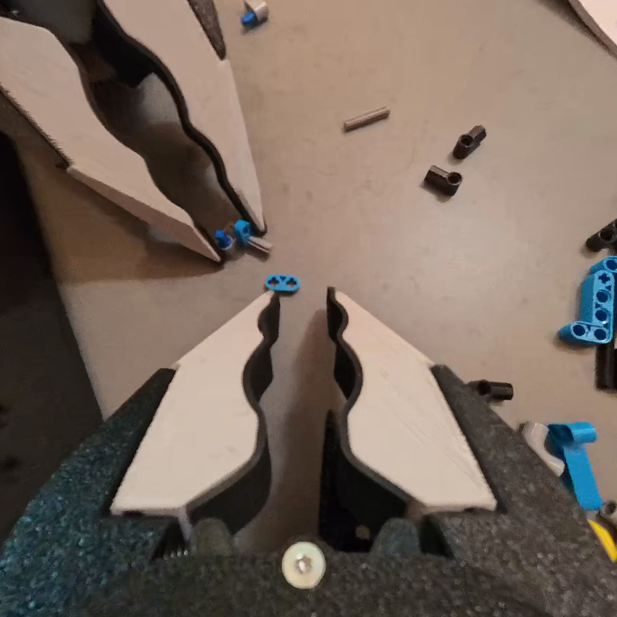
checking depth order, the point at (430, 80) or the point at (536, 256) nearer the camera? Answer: point at (536, 256)
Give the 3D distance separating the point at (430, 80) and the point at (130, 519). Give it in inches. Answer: 8.9
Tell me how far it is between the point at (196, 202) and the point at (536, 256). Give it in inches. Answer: 6.3
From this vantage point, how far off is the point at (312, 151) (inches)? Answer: 7.5
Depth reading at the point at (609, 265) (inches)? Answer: 6.2
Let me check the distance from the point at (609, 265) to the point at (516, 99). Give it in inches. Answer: 3.8
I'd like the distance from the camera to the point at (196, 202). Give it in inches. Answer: 7.3
